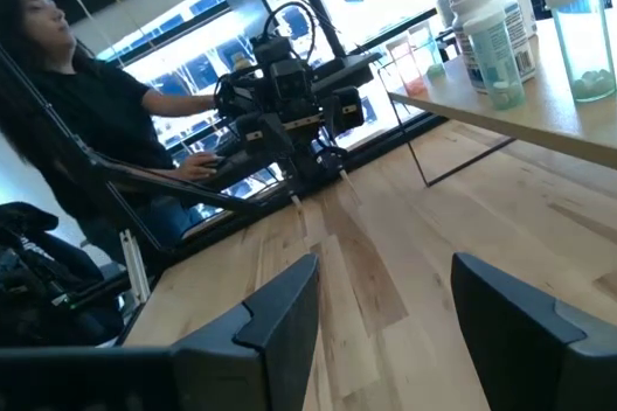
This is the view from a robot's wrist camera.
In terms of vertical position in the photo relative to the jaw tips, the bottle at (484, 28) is further up.
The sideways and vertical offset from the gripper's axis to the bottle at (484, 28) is 8.1 cm to the right and 7.8 cm up.
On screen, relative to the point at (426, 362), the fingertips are higher.
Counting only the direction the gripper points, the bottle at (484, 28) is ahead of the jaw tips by 20.1 cm.
